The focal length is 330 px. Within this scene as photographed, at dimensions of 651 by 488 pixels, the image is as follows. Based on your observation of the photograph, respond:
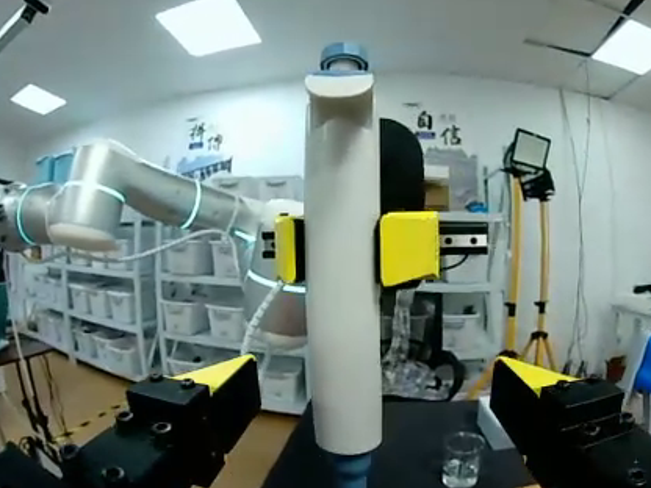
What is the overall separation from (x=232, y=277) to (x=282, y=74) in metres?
1.73

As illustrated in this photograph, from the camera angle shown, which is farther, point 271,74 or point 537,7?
point 271,74

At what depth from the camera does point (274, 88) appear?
264.6cm

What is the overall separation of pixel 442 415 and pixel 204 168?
2675mm

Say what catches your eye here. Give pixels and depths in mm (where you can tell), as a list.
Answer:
- pipette (343,319): 99 mm
- glass beaker (463,460)

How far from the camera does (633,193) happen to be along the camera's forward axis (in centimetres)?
196.7

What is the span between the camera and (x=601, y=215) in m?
2.04

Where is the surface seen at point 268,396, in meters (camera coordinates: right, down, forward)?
(-0.409, 1.005, 2.018)

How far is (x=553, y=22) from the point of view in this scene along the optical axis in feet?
4.52

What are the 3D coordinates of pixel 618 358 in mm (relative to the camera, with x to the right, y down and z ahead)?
(2217, 917, 1676)

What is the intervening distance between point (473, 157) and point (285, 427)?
233.9 centimetres

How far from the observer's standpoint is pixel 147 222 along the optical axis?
7.866 ft

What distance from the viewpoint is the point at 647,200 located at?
1.92 metres

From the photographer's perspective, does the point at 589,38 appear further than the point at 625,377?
Yes

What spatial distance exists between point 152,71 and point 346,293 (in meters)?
3.13

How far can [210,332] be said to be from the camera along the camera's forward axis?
217.7cm

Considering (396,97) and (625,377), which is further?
(396,97)

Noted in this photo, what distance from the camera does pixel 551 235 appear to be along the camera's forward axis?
6.963 feet
